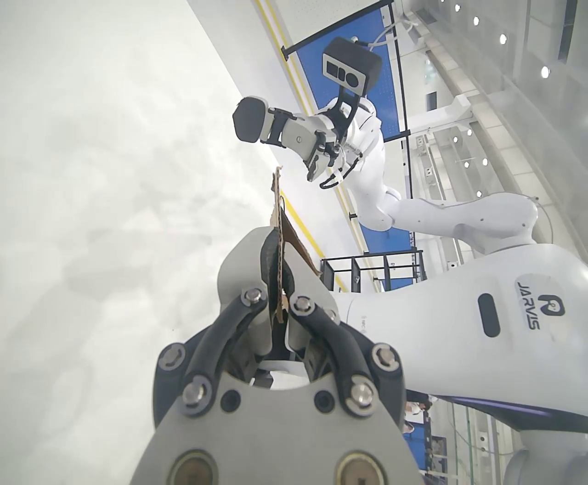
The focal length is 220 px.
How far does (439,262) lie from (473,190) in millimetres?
1628

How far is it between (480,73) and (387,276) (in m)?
4.827

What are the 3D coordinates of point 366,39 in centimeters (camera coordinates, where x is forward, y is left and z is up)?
(212.5, -88.7, 212.6)

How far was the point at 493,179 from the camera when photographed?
3926 millimetres

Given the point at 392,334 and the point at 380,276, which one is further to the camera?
the point at 380,276

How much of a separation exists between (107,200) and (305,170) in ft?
8.464

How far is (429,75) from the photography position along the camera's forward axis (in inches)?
167.76

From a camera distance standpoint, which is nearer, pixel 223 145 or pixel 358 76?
pixel 358 76

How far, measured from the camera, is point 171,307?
344 mm

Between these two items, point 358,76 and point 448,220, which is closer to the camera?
point 358,76

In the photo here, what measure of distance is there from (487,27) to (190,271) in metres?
6.255

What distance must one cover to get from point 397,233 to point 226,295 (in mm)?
4295

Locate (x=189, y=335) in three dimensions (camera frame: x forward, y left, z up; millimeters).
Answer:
(369, 154, -151)

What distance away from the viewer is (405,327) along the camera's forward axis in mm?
428

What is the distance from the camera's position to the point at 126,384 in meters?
0.272

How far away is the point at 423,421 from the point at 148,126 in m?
4.899

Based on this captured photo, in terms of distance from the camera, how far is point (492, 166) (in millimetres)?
3926

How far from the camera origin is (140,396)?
0.935 feet

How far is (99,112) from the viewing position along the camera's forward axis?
0.274 m

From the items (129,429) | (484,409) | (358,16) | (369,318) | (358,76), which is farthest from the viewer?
(358,16)

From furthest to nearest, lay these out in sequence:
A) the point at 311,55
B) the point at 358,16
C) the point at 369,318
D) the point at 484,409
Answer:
the point at 311,55 > the point at 358,16 > the point at 369,318 > the point at 484,409

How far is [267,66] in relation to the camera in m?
2.100

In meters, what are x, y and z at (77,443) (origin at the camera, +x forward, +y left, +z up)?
(0.213, 0.225, -0.219)
